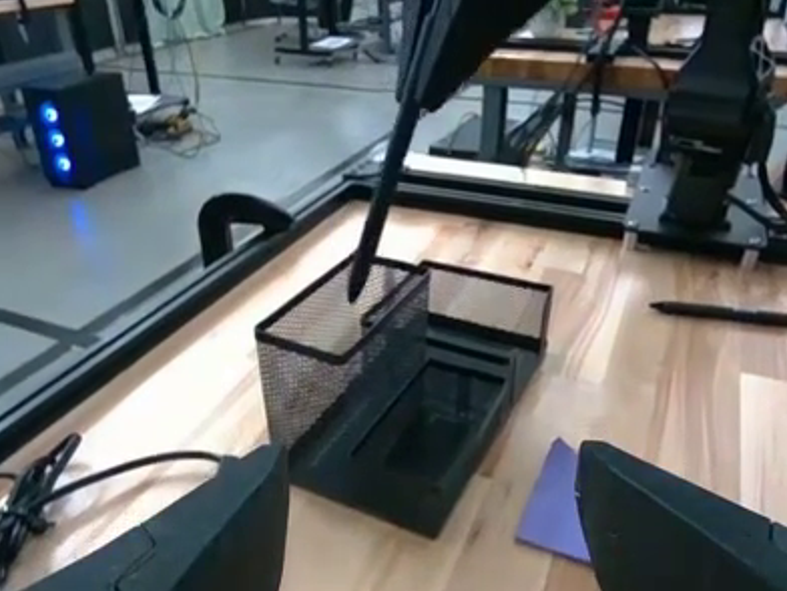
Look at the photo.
Does the purple notepad lie to the left of the gripper?
a. No b. Yes
a.
The purple notepad is the target. Which way does the organizer near (x=396, y=370) have to move in the image to reach it, right or left?
a. right b. left
a.
In the camera frame, which vertical direction should the end effector take to avoid the purple notepad: down or up?
a. up b. down
a.
If the purple notepad were slid to the organizer near (x=396, y=370), which way would it move in the image, down or up?
a. up b. down
a.
